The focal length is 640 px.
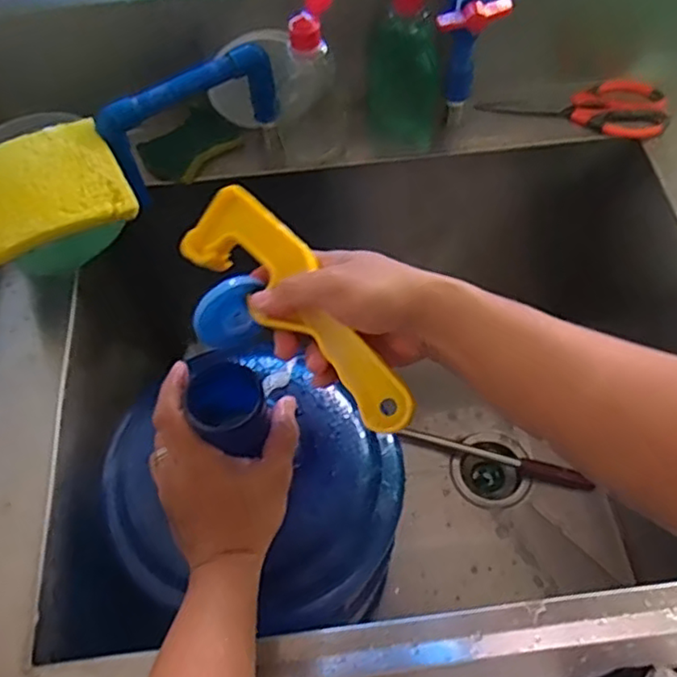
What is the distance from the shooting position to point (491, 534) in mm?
856

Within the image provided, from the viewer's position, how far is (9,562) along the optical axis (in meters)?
0.480

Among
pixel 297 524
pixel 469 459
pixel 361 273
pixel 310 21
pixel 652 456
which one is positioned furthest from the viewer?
pixel 469 459

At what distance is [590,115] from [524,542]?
54.1 cm

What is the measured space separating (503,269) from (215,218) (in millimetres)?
933

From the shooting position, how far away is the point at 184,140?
0.712m

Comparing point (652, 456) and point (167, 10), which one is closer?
point (652, 456)

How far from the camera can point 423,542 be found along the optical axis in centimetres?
86.3

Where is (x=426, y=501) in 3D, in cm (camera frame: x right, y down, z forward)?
(12.4, 22.9, 89.1)

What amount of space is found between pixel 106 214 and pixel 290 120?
0.212 metres

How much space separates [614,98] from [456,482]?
0.530 meters

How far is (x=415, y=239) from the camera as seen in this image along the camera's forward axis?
4.295 ft

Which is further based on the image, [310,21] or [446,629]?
[310,21]

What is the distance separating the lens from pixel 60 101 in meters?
0.833

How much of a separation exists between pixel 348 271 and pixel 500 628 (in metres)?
0.273

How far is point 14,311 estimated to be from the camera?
618mm

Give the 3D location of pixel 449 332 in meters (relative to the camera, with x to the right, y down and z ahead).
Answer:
(0.066, -0.004, 0.377)

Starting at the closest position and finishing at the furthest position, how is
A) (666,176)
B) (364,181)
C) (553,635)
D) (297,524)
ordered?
(553,635) → (297,524) → (666,176) → (364,181)

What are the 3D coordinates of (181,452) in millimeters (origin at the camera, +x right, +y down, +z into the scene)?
(-105, 77, 430)

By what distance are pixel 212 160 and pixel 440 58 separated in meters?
0.263

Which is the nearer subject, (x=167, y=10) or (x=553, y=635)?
(x=553, y=635)

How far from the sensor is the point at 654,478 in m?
0.319

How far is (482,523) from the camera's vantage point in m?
0.866
